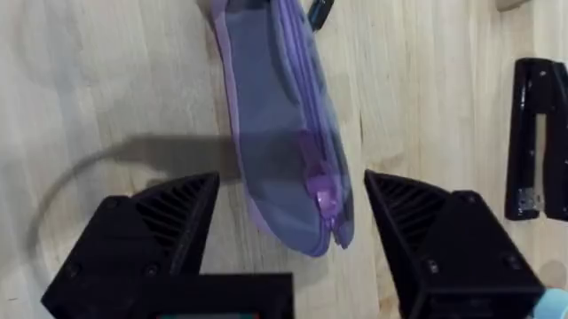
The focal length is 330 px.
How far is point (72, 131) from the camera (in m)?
0.25
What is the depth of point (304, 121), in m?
0.20
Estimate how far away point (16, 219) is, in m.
0.24
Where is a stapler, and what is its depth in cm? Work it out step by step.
Position in the image: (534, 136)
Opposite edges: (536, 58), (536, 217)
Apparent size = 217 − 58 = 159 px
Real size ≈ 17.9 cm
Distance from the camera = focal length × real size ÷ apparent size = 330 × 17.9 ÷ 159 = 37.2 cm
